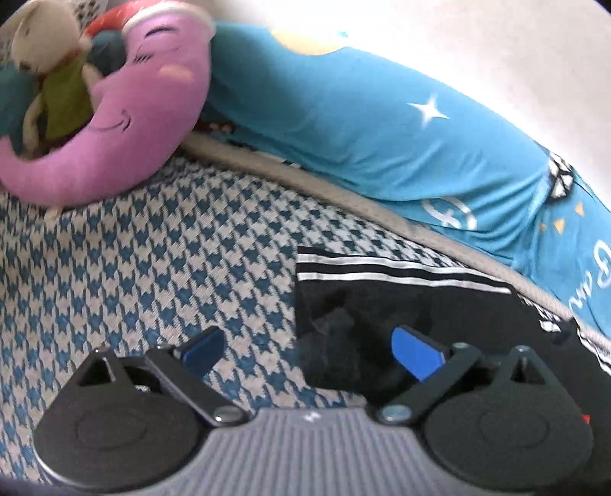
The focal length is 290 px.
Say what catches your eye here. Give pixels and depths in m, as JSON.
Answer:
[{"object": "plush pink pillow", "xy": [145, 126], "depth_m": 0.214}, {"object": "bed", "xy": [153, 259], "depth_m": 0.224}]

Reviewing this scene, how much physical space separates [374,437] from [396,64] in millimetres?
376

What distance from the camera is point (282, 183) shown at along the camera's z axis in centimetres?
32.2

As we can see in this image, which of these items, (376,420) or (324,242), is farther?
(324,242)

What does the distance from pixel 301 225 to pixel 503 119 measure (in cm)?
29.4

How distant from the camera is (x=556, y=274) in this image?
29.7 cm

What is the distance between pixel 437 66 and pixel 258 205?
0.32 metres

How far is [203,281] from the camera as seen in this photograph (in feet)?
0.74

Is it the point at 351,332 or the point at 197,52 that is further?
the point at 197,52

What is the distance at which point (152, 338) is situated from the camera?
0.19 metres

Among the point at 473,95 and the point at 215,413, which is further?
the point at 473,95

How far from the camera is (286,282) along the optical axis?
9.58 inches

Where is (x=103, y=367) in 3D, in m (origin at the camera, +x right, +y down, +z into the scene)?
(-0.073, 0.036, 0.075)

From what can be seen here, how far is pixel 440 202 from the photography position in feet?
1.04

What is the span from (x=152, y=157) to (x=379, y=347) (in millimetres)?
271

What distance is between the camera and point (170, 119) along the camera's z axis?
0.758 feet

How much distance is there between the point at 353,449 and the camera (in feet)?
0.17

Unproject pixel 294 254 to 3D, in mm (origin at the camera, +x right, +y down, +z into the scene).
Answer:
(-16, -8, 263)
